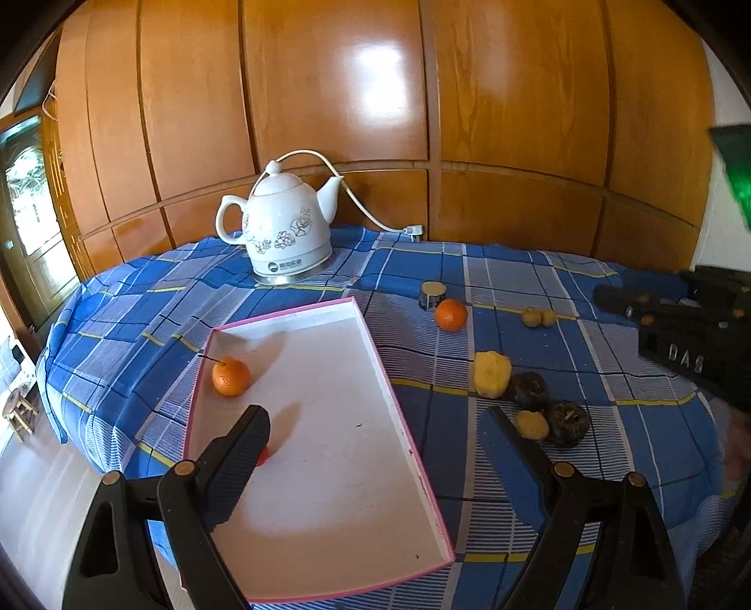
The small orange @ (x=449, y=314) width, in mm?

It's about 39 mm across.

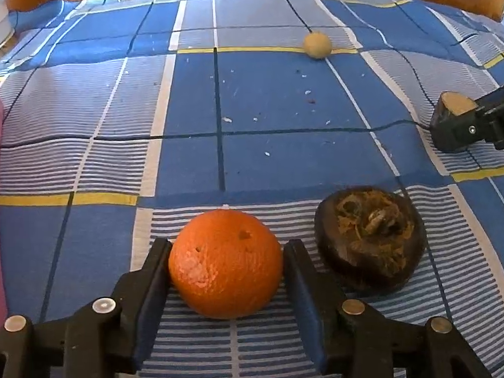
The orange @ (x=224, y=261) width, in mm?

It's about 38 mm across.

